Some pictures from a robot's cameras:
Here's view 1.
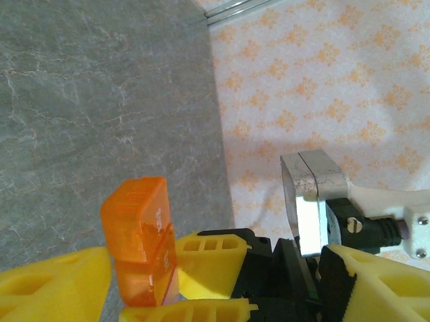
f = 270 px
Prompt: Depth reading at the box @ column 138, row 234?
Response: 11.0 centimetres

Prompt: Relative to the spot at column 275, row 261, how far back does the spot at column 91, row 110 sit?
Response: 15.9 centimetres

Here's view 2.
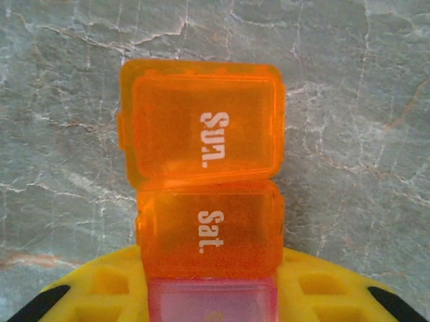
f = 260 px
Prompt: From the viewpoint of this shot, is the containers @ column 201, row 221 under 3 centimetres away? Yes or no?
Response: no

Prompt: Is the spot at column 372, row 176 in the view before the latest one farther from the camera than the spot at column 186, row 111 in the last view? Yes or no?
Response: yes

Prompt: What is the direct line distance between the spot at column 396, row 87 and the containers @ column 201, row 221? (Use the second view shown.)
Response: 7.7 centimetres

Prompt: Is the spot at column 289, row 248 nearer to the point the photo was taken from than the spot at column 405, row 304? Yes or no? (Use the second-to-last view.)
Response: no

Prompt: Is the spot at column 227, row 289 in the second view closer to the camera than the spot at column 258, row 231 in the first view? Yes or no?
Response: yes

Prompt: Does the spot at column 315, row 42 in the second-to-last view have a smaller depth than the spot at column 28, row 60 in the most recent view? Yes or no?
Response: no

